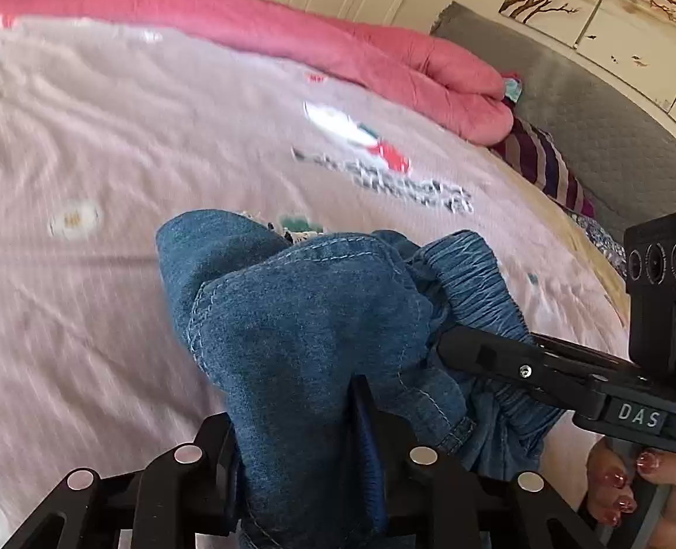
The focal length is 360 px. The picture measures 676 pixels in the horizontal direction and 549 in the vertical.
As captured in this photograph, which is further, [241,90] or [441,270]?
[241,90]

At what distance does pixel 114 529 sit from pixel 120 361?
9.1 centimetres

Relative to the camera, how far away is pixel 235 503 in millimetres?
64

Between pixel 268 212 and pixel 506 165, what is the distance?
0.991 meters

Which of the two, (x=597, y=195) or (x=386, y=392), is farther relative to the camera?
(x=597, y=195)

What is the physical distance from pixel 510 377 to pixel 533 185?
43.42 inches

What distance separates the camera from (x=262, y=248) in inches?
4.62

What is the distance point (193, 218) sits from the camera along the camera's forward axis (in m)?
0.124

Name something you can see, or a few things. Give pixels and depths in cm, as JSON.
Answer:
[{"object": "pink patterned bed", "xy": [12, 279], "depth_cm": 12.5}, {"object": "pink quilt", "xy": [246, 28], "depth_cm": 53.8}]

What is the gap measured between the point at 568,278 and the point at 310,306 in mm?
522

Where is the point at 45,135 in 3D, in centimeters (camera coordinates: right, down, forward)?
(-22.9, -11.9, 20.2)

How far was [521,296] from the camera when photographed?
1.126ft

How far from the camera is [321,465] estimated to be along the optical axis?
0.280ft

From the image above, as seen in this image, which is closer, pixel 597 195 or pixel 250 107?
pixel 250 107

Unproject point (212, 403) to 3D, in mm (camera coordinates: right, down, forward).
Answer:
(-53, 55, 139)

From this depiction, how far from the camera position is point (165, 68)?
1.233 ft

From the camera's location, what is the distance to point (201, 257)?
0.354ft

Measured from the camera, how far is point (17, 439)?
83 millimetres
